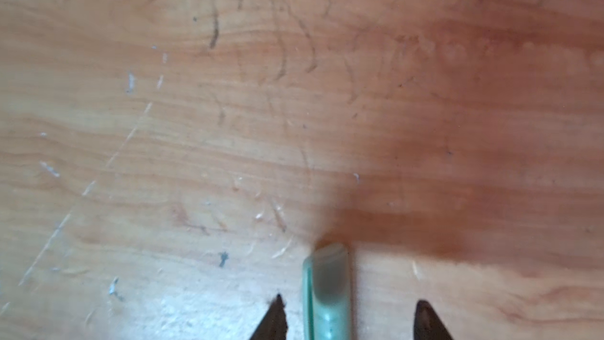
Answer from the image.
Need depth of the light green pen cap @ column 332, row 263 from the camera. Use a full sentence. In camera coordinates, the light green pen cap @ column 332, row 263 has a depth of 4.2 inches.
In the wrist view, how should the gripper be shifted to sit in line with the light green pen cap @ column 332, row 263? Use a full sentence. The in-plane displacement between the gripper axis and the light green pen cap @ column 332, row 263 amounts to 0.2 inches left and 0.2 inches up.
